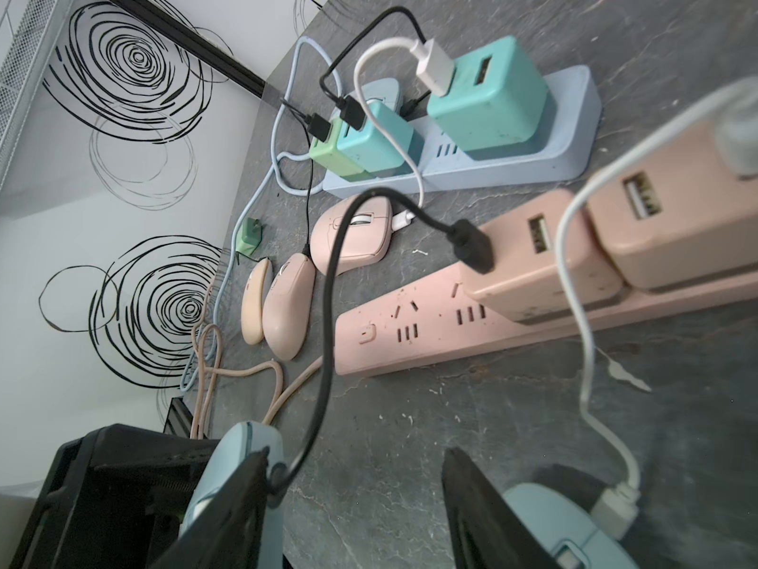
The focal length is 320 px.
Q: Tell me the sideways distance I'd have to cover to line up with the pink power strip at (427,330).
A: 3.9 centimetres right.
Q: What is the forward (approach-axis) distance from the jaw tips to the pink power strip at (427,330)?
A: 8.7 centimetres.
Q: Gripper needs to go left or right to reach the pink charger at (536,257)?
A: Right.
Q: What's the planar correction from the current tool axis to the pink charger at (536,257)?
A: 5.4 centimetres right, 5.1 centimetres up.
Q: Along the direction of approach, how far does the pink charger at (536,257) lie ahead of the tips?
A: 2.8 centimetres.
